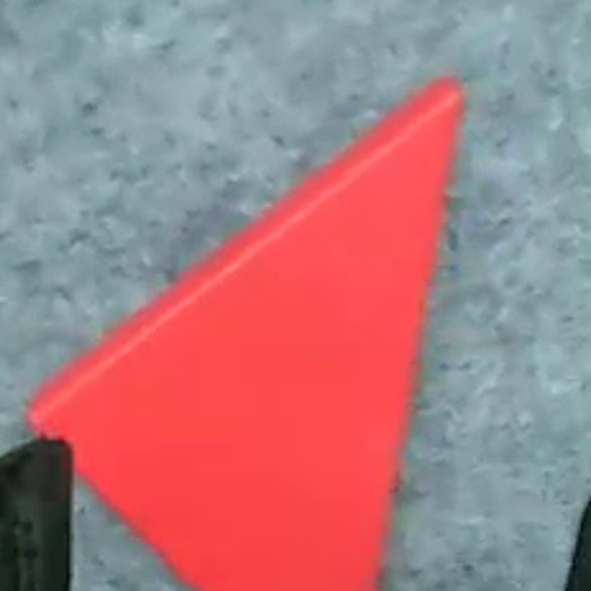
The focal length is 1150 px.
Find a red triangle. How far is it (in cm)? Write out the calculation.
Location: (236, 420)
Edges: (91, 350), (408, 406)
Size in pixels = √((408 − 91)² + (406 − 350)²) = 322 px
True size ≈ 4.1 cm
Distance from the camera = focal length × true size ÷ size in pixels = 1150 × 4.1 ÷ 322 = 14.6 cm
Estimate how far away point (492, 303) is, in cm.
15.0
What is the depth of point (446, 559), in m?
0.164
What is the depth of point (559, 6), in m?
0.136
